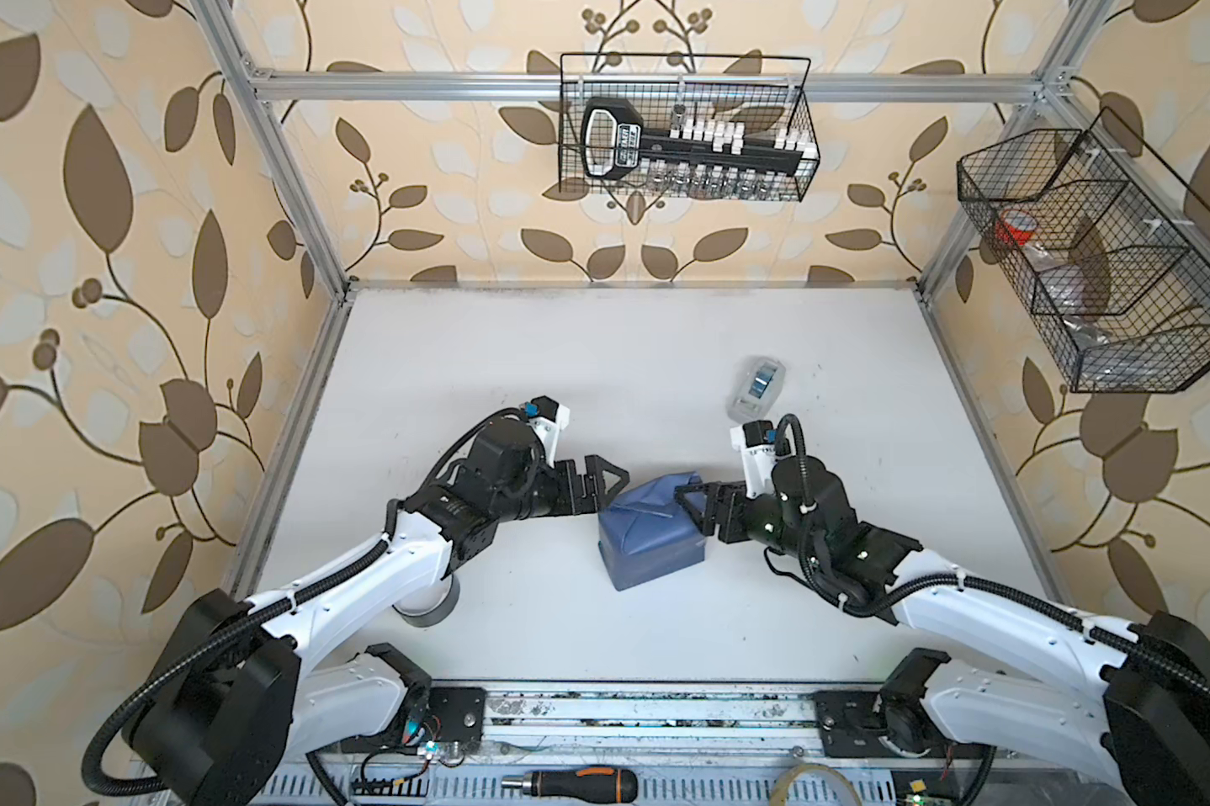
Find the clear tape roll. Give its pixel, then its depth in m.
(785, 782), 0.707 m
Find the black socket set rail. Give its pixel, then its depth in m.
(692, 152), 0.855 m
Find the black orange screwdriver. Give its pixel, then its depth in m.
(618, 785), 0.689 m
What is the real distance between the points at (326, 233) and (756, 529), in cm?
93.6
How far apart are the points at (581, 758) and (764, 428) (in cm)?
44.7
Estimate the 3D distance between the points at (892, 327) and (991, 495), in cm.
36.0
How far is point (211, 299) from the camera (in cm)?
88.4
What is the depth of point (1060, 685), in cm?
47.4
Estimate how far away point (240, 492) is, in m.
0.957
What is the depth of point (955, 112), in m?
0.977
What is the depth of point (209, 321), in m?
0.878
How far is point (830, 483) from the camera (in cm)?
62.8
